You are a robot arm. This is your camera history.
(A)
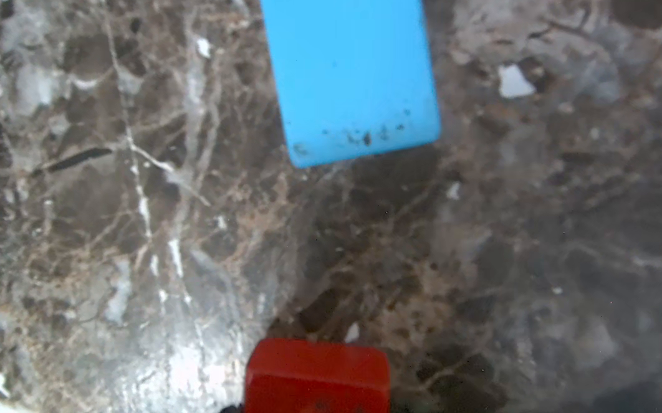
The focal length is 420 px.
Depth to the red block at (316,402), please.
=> 3.4 inches
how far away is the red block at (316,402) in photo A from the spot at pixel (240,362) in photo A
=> 1.0 inches
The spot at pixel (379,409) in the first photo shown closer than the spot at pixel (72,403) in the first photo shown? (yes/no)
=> yes
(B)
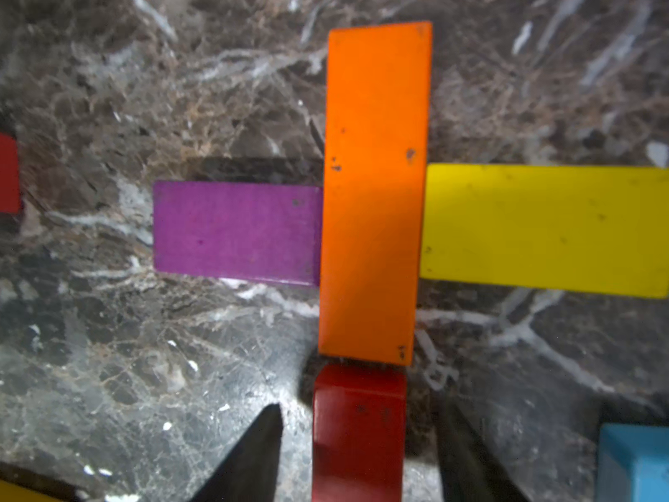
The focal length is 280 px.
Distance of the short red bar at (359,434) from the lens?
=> 3.3 inches
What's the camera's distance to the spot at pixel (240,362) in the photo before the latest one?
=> 4.0 inches
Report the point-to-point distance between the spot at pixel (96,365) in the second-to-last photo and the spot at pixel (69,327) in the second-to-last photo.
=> 0.4 inches
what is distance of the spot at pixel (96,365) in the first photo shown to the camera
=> 4.1 inches
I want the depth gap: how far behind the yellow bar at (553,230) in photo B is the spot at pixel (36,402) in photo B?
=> 2.8 inches
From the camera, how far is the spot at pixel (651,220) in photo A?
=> 3.5 inches
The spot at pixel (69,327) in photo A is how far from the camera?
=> 4.1 inches
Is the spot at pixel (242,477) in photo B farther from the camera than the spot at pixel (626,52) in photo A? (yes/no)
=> no
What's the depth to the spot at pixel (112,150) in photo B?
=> 4.7 inches
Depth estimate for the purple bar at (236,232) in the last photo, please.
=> 3.6 inches
